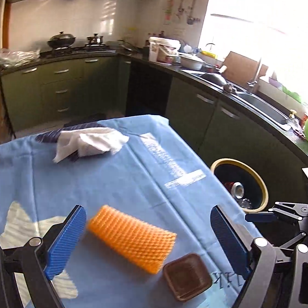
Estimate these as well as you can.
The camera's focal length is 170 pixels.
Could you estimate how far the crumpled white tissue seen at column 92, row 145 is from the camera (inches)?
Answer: Roughly 14.3 inches.
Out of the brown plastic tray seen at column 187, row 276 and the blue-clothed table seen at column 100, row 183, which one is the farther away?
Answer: The blue-clothed table is more distant.
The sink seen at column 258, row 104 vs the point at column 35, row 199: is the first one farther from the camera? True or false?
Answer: True.
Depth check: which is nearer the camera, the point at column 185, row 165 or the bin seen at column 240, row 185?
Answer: The point at column 185, row 165 is closer.
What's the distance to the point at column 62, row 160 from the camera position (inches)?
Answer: About 14.6 inches from the camera.
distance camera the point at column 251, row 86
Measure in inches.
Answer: About 38.6 inches.
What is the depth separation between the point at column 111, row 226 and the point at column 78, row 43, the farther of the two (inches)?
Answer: Depth difference is 53.1 inches.
